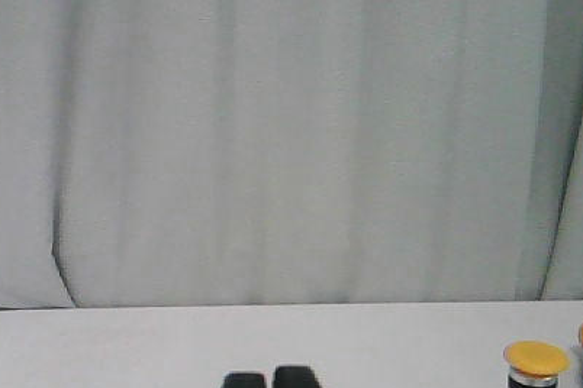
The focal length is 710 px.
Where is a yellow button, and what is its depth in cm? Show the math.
Location: (538, 359)
Opposite edges: (506, 359), (567, 359)
Size in the image = 567 - 506 = 61 px
Real size: about 3.7 cm
Depth = focal length * real size / size in the image = 710 * 3.7 / 61 = 43.1 cm
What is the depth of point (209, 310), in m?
0.676
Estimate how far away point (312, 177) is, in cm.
63.7
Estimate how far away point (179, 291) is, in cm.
67.7
